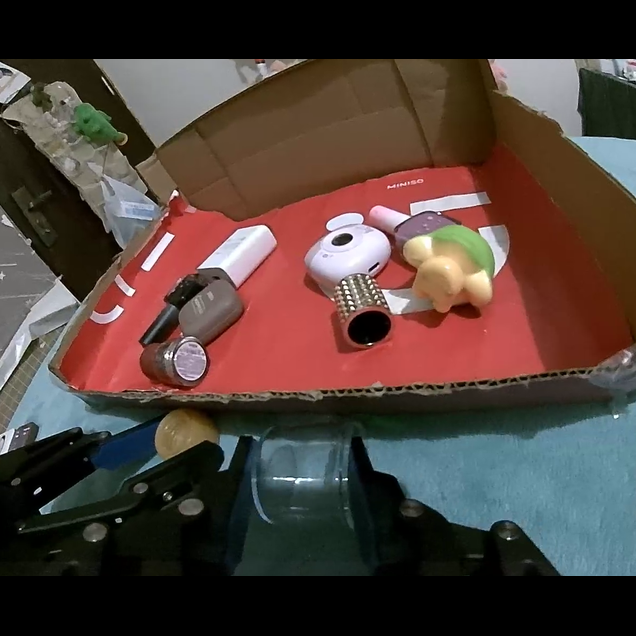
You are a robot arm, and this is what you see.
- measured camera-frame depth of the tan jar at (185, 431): 0.145 metres
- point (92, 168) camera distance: 0.937 metres
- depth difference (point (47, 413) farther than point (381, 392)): 0.187 metres
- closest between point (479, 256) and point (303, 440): Point (303, 440)
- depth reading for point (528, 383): 0.075 metres
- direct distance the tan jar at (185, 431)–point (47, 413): 0.295 metres
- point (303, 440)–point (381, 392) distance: 0.032 metres
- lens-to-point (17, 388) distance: 0.630 metres
